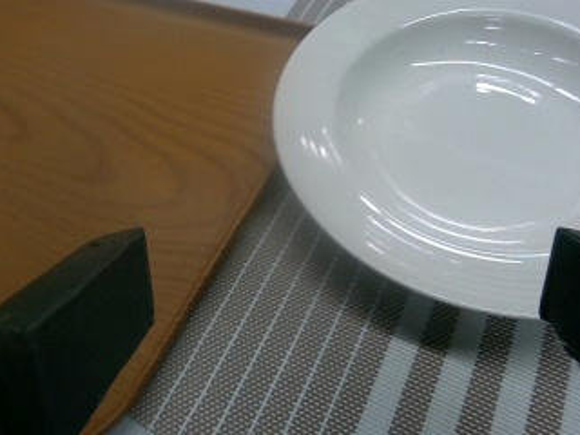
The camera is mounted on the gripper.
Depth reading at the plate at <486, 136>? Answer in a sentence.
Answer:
The distance between the camera and the plate at <486, 136> comes out to 207 millimetres.
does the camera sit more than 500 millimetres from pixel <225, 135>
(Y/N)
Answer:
N
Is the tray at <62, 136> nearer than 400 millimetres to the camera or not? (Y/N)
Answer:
Y
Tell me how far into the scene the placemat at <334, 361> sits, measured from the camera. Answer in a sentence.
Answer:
From the lens, the placemat at <334, 361> is about 166 millimetres away.
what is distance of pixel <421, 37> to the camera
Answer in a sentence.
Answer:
Relative to the camera, pixel <421, 37> sits at a depth of 229 millimetres.
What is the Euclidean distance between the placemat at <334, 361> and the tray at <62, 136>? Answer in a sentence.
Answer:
The estimated distance from the tray at <62, 136> to the placemat at <334, 361> is 217 millimetres.
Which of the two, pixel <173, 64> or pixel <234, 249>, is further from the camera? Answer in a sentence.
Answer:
Seen from the camera, of pixel <173, 64> and pixel <234, 249> the further one is pixel <173, 64>.
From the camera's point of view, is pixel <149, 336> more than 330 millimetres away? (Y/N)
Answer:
N
